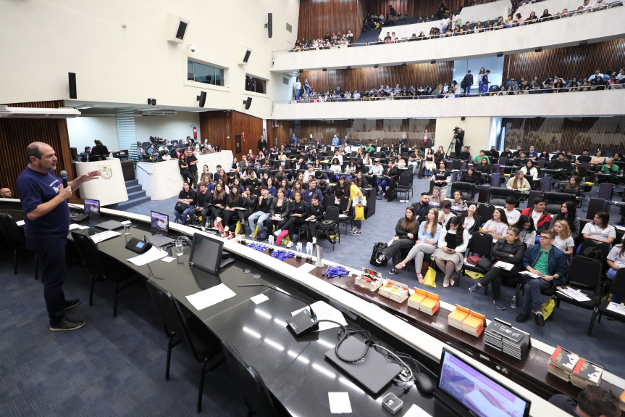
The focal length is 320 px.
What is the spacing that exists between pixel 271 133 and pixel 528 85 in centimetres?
1376

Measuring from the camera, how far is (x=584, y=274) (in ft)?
13.9

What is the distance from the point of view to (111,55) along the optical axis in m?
10.1

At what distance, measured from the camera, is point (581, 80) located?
1394 centimetres

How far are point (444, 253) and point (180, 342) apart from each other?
4.00 m

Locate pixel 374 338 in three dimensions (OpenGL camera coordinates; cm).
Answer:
(43, -89, -221)

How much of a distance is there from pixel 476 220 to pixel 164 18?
499 inches

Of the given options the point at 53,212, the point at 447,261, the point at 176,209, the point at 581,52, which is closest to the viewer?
the point at 53,212

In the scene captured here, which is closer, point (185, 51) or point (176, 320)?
point (176, 320)

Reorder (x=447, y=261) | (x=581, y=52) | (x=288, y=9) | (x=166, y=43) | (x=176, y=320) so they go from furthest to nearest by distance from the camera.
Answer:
(x=288, y=9)
(x=581, y=52)
(x=166, y=43)
(x=447, y=261)
(x=176, y=320)

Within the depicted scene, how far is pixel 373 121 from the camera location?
20203mm

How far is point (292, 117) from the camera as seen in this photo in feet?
64.4

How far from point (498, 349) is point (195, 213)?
6750mm

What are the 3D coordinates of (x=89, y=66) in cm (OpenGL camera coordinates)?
(-657, 418, -948)

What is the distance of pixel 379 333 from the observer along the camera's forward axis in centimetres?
221

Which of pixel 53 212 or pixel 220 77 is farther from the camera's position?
pixel 220 77

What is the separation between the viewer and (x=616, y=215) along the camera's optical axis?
8.54 meters

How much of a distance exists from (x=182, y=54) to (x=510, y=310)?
13858mm

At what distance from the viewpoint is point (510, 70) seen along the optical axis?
17.2 meters

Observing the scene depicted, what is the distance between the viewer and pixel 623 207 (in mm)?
7156

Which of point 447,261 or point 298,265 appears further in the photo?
point 447,261

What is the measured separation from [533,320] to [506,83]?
1511cm

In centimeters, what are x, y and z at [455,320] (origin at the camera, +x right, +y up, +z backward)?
(132, -104, -299)
